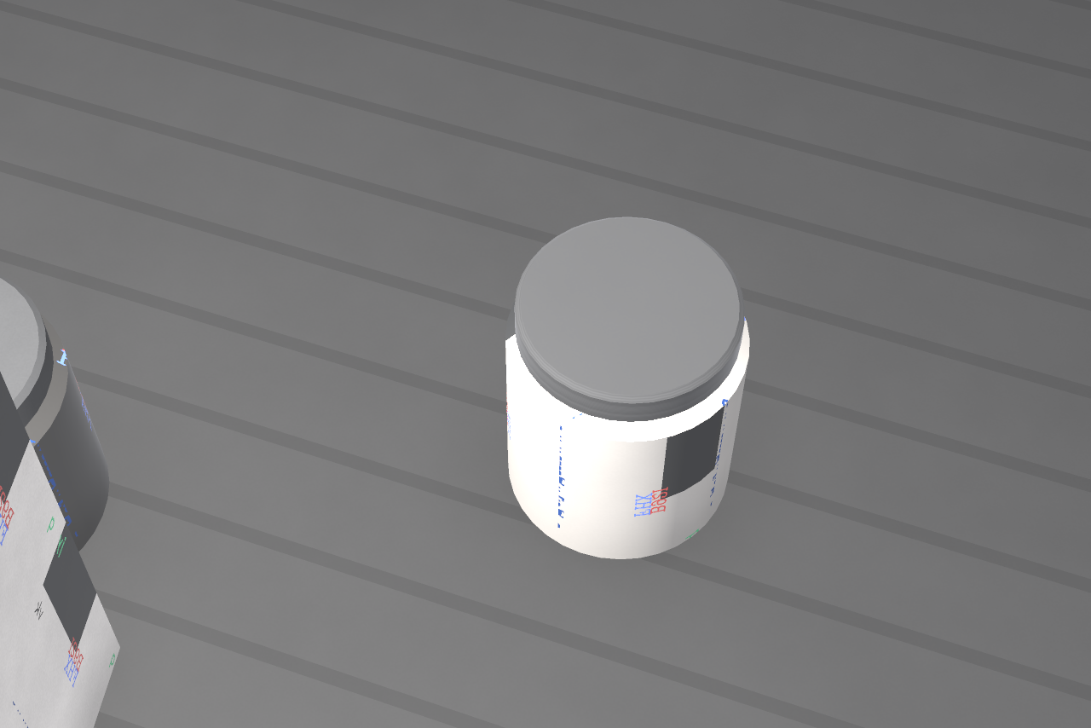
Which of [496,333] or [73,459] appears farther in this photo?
[496,333]

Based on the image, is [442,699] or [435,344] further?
[435,344]

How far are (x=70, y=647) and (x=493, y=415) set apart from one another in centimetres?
18.9

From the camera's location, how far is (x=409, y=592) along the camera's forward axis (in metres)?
0.66

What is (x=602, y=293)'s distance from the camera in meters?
0.60

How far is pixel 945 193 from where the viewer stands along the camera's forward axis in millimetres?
770

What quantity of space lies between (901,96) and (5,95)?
394mm

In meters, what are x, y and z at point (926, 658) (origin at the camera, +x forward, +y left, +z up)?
(0.649, -0.136, -0.105)

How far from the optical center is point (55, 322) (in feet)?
2.39

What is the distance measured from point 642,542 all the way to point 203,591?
0.16m

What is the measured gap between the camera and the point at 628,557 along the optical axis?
66.3cm

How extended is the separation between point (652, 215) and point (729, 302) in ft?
0.54

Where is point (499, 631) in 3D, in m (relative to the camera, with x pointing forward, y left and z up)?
(0.654, 0.016, -0.096)

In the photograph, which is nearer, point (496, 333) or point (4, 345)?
point (4, 345)

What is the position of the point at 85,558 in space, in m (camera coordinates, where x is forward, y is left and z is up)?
(0.669, 0.169, -0.072)

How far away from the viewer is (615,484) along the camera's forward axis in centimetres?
62.0

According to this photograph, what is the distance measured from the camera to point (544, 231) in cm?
75.7

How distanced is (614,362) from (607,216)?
18.3 cm

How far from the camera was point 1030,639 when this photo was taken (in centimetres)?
65.3

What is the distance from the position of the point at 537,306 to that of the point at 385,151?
8.02 inches

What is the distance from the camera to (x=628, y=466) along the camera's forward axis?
609 millimetres
